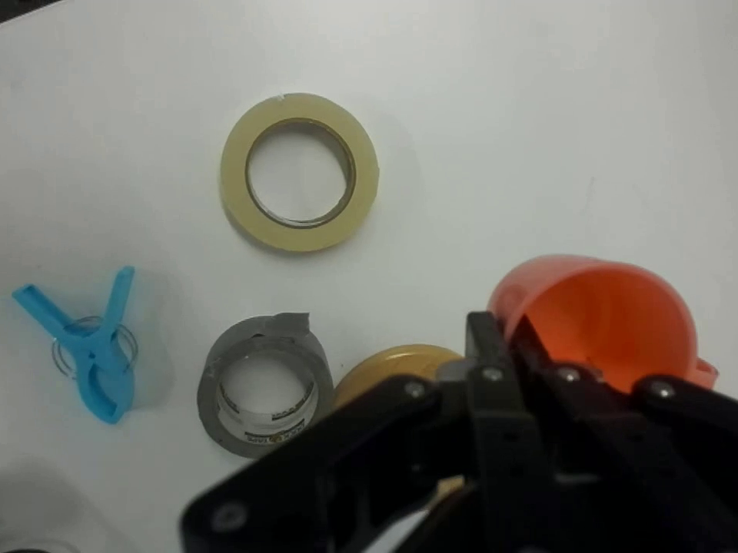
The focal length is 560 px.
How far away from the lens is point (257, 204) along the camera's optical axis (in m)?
0.43

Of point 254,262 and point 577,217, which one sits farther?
point 577,217

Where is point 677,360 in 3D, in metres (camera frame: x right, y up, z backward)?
(0.093, -0.025, -0.167)

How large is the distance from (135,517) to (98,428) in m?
0.09

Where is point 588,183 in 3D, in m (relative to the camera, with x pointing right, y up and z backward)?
(0.193, 0.082, -0.489)

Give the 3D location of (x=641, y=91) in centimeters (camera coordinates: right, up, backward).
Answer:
(23.4, 16.0, -47.7)

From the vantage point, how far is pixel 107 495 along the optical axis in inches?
18.90

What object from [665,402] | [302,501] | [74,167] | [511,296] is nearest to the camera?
[302,501]

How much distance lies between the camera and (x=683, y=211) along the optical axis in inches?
20.20

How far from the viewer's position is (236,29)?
0.41m

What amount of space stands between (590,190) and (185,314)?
0.36m

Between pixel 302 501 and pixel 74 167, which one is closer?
pixel 302 501

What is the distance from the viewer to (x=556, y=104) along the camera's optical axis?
46.6cm

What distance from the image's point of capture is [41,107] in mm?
404

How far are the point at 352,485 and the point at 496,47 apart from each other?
0.42 m

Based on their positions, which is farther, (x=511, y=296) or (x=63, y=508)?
(x=63, y=508)

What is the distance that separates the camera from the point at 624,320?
18.0 centimetres

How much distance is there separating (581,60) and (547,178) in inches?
3.90

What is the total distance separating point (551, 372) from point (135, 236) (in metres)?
0.38

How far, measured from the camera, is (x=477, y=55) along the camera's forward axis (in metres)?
0.45

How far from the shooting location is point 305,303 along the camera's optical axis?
0.47 metres

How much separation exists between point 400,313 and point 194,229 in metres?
0.18

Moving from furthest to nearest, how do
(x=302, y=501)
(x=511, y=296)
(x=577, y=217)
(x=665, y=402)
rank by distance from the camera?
1. (x=577, y=217)
2. (x=511, y=296)
3. (x=665, y=402)
4. (x=302, y=501)
